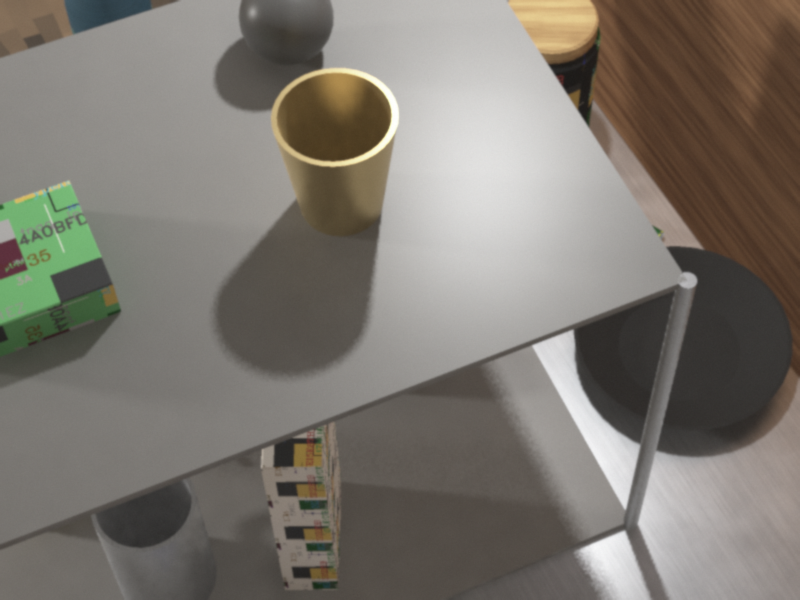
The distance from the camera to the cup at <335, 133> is 89.7 cm.
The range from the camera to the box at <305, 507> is 99.7 cm.
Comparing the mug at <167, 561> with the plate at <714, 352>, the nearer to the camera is the mug.
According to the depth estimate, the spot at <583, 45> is 118.7 cm from the camera.
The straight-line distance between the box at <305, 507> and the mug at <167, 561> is 10.0 cm.
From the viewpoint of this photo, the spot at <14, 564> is 112.1 cm away.
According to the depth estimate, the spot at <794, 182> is 136.4 cm from the camera.
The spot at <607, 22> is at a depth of 158.7 cm.
